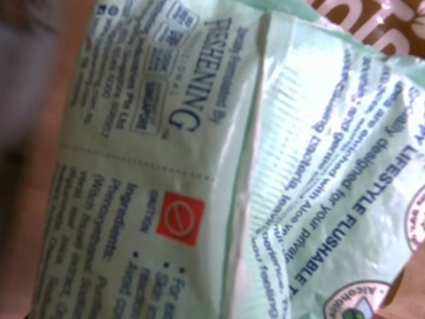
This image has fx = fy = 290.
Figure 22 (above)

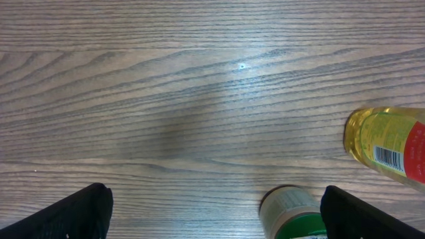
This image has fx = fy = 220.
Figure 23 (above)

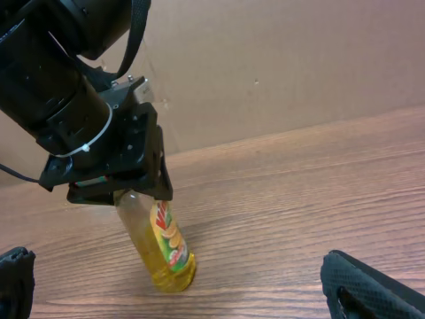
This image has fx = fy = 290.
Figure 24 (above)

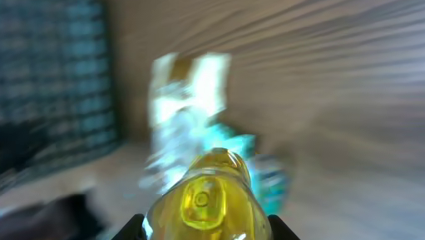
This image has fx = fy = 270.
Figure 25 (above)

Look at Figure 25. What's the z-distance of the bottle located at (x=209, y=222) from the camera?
3.1 inches
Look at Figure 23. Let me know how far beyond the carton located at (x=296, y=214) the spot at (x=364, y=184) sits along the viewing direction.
2.1 inches
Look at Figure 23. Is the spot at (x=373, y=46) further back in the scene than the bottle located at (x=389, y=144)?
yes
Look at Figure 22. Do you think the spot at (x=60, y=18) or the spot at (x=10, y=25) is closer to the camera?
the spot at (x=10, y=25)
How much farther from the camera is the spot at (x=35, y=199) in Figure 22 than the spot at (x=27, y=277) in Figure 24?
12.1 inches
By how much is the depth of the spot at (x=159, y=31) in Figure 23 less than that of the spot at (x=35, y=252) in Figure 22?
5.8 inches
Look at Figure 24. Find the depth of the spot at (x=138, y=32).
8.1 inches
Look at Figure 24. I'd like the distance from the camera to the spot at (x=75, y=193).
9.5 inches
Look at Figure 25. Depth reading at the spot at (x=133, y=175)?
23.7 inches
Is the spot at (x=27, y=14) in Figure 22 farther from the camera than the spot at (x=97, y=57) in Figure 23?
yes
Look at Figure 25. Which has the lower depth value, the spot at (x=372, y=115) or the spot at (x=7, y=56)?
the spot at (x=372, y=115)
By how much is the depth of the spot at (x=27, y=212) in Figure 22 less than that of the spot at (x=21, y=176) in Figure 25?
3.2 inches
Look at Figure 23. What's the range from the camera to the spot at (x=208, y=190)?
9.7 inches
